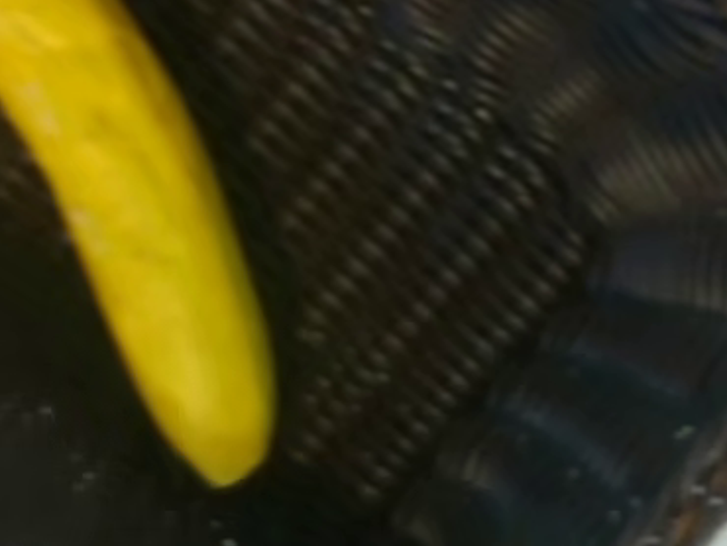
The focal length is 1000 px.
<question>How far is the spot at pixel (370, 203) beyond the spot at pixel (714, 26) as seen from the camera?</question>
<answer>~0.084 m</answer>
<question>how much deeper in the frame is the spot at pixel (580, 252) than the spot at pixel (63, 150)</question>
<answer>~0.041 m</answer>
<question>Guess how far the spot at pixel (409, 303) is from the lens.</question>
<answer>~0.298 m</answer>
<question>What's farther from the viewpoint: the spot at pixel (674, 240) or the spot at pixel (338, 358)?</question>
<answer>the spot at pixel (338, 358)</answer>
